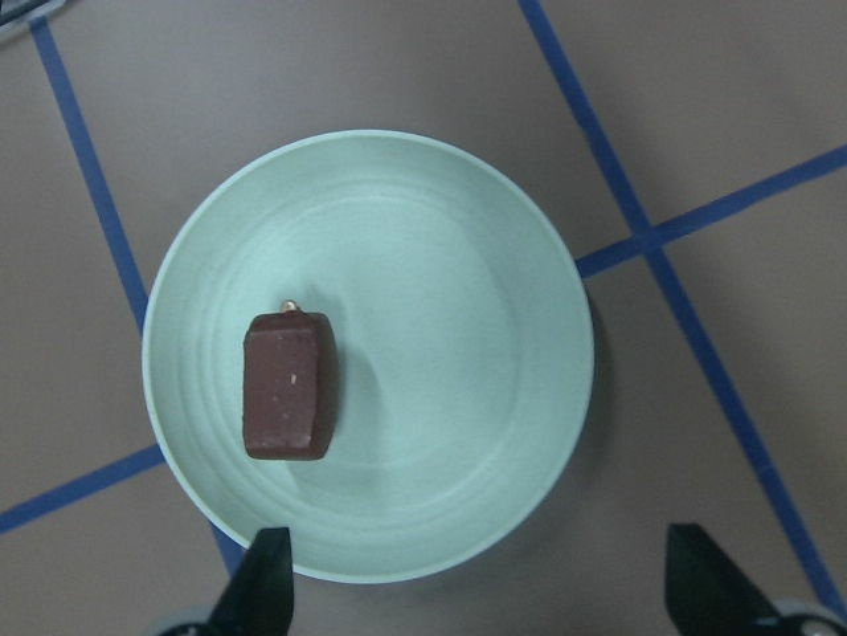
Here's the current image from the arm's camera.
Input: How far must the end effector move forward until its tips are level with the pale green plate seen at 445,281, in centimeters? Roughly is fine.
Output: It's 14 centimeters.
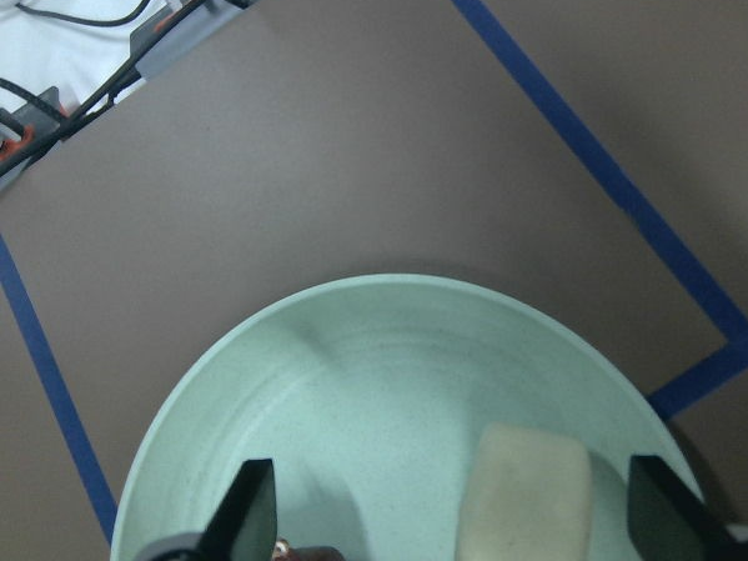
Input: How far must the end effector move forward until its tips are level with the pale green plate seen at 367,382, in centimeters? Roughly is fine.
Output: It's 6 centimeters.
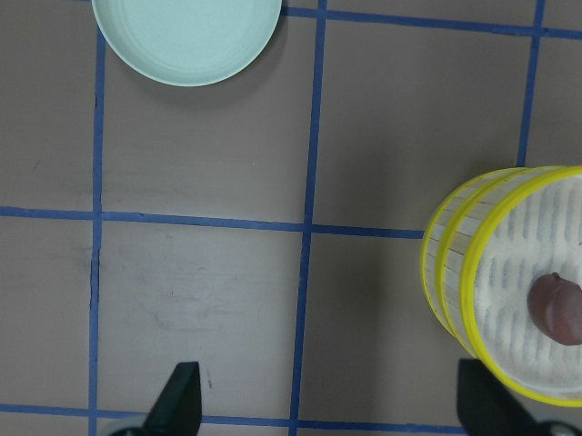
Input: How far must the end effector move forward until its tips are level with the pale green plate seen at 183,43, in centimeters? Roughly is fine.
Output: It's 33 centimeters.
